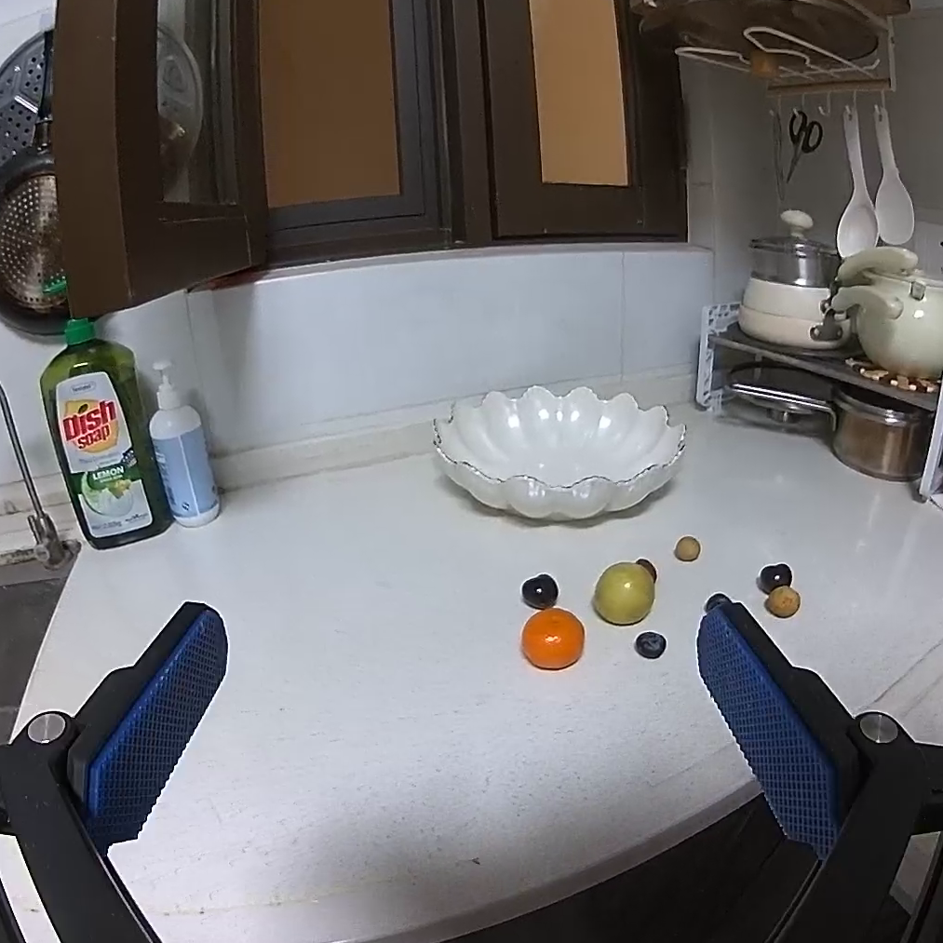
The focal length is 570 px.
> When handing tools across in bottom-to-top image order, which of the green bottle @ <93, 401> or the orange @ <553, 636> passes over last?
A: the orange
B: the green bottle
B
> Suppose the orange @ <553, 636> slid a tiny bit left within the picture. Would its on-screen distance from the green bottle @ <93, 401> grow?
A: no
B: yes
A
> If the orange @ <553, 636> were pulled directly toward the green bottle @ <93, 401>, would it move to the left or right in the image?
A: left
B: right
A
